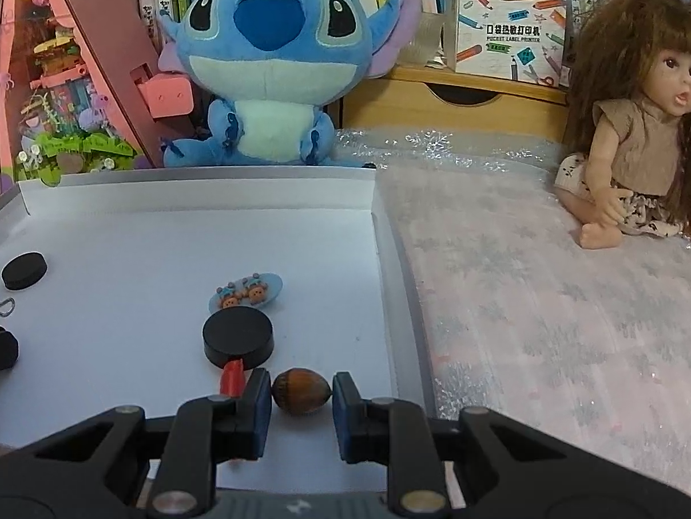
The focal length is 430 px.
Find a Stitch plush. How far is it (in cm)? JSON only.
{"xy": [269, 62], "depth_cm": 26.2}
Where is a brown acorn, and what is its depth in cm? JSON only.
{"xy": [301, 391], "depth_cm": 16.6}
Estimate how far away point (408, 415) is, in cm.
8.8
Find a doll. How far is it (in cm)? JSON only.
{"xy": [649, 125], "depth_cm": 25.7}
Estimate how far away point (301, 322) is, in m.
0.217
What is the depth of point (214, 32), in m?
0.257
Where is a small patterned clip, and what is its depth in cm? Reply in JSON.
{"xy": [249, 294], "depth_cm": 21.9}
